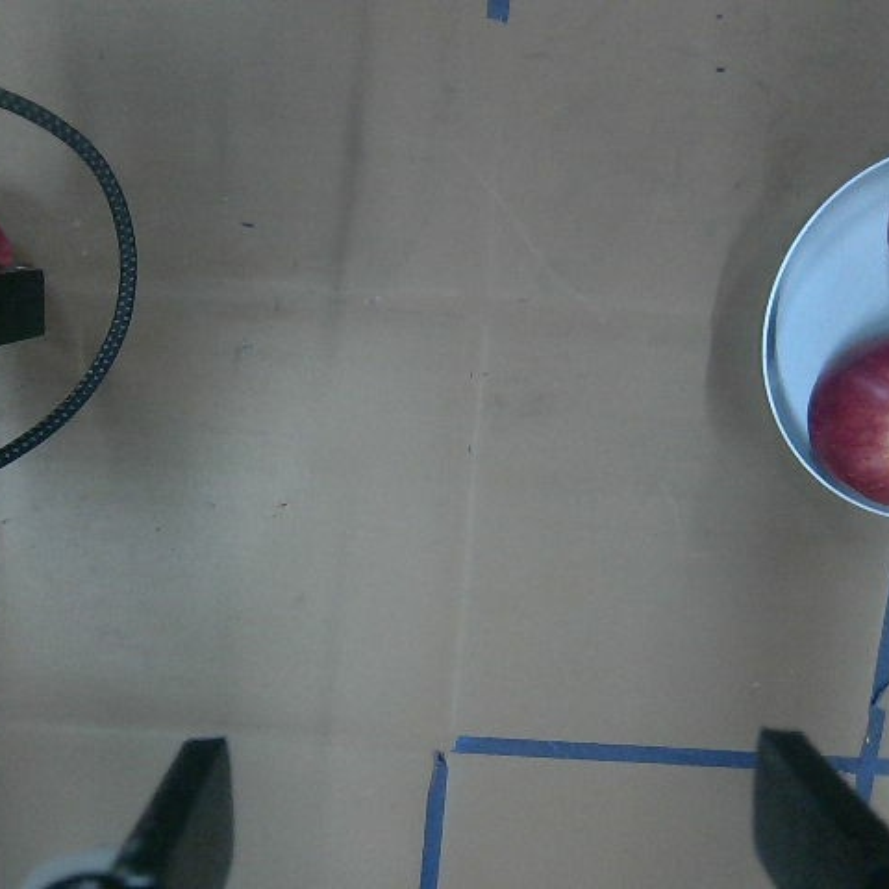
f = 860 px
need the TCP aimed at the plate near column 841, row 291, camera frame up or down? Up
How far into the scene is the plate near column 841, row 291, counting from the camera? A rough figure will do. 0.42 metres
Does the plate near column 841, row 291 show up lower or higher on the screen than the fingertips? Higher
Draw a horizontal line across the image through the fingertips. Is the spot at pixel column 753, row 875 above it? No
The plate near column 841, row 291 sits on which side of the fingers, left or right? Right
